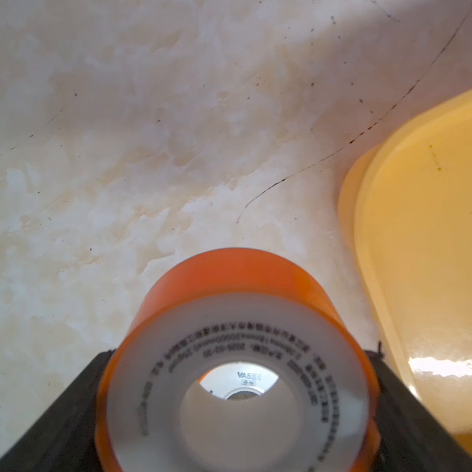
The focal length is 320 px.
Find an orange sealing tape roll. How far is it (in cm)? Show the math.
Location: (236, 308)
Endpoints: (106, 367), (371, 367)
Span in pixels = 371 - 106 = 265 px
True span ≈ 5.9 cm
Depth = focal length * true span / span in pixels = 320 * 5.9 / 265 = 7.1 cm
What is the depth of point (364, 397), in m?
0.07
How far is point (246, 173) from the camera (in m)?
0.20
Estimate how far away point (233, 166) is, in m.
0.20
